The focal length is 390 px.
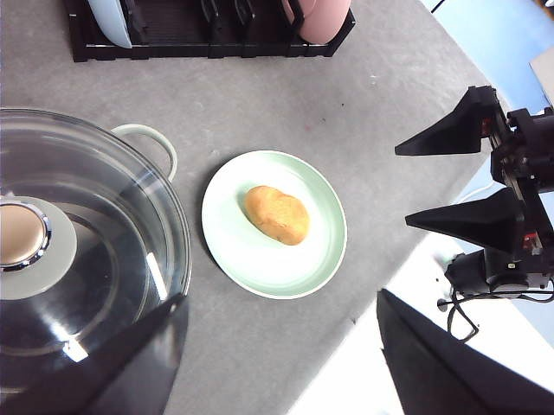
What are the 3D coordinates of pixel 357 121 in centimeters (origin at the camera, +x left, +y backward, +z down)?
(-11.9, -67.5, -14.7)

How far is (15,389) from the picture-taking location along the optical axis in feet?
1.100

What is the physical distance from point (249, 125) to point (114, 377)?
1.736 feet

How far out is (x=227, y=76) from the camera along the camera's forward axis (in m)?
0.599

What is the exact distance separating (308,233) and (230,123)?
0.197 meters

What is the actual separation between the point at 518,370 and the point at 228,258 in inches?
19.18

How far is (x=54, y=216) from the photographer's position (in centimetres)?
27.5

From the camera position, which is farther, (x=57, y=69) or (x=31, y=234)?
(x=57, y=69)

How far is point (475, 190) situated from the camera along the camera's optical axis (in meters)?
0.731

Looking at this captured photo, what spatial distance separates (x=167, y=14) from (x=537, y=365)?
0.794m

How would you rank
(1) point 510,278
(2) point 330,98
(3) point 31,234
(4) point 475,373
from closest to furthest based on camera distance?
(4) point 475,373
(3) point 31,234
(1) point 510,278
(2) point 330,98

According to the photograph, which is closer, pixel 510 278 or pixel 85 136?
pixel 85 136

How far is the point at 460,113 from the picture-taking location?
0.325 m

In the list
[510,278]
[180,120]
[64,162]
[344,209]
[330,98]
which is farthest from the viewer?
[330,98]

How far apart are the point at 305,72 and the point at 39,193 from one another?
44.6 cm

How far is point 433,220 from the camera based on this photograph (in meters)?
0.323

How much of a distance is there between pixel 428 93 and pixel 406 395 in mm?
770

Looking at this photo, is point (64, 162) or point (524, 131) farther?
point (64, 162)

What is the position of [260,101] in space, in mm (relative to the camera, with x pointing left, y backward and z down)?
(43, -607, -163)

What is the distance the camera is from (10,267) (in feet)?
0.781

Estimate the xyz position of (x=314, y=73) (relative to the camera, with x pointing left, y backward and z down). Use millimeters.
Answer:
(-45, -674, -230)

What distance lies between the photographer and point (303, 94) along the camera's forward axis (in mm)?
647

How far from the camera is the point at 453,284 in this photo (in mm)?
587
